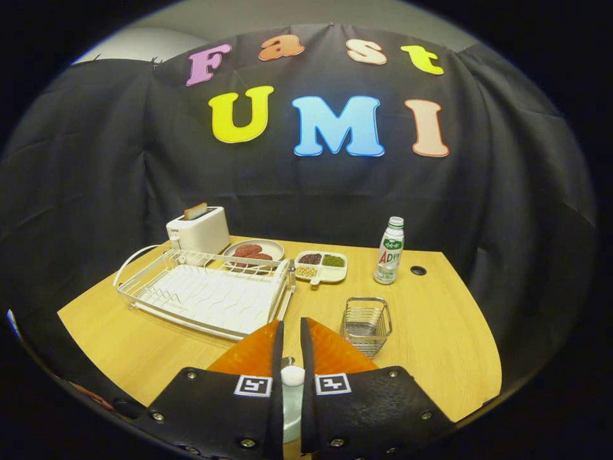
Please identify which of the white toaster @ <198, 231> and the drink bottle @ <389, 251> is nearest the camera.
The drink bottle.
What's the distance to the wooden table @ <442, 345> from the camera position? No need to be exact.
11 inches.
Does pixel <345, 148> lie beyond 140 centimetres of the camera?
No.
